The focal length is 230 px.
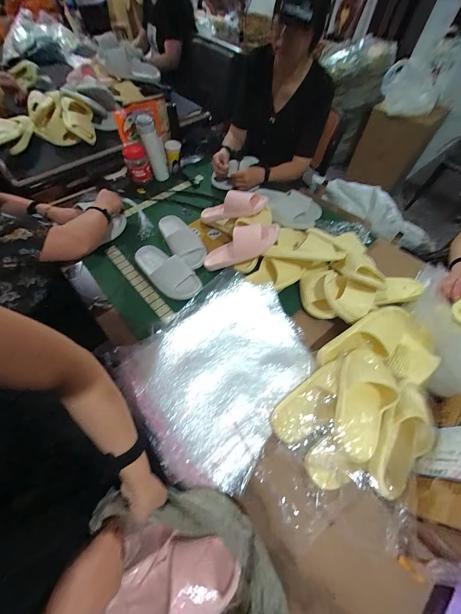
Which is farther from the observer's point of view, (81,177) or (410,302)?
(81,177)

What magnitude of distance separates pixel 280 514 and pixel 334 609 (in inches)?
6.03

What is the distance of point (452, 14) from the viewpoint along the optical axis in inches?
54.05

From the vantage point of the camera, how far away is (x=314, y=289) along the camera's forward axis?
24.98 inches

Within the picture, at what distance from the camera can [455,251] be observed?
84.1 cm

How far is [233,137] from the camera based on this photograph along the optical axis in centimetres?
108.8

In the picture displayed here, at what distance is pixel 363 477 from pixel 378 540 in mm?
164

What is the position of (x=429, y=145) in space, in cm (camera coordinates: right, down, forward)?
(154.5, -125.5, 178.0)

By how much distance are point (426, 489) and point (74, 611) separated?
0.537 m

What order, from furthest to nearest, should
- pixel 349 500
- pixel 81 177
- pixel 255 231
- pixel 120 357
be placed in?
1. pixel 81 177
2. pixel 255 231
3. pixel 120 357
4. pixel 349 500

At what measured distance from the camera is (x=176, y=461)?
0.483 metres

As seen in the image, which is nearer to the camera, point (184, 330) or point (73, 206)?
point (184, 330)

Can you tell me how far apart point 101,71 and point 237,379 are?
1374mm

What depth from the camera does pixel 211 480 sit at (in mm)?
471

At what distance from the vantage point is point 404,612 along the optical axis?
1.267 feet

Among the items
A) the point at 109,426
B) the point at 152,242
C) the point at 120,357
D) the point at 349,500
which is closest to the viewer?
the point at 109,426

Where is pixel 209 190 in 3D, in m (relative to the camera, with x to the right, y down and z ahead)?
(-0.088, -0.494, 0.972)

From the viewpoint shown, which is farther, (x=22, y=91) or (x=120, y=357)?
(x=22, y=91)

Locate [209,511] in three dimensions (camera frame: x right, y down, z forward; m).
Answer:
(-0.040, 0.386, 0.432)

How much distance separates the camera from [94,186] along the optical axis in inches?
36.87

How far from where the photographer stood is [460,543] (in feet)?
1.042

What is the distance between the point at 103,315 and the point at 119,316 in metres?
0.045

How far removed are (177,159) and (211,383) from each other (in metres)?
0.963
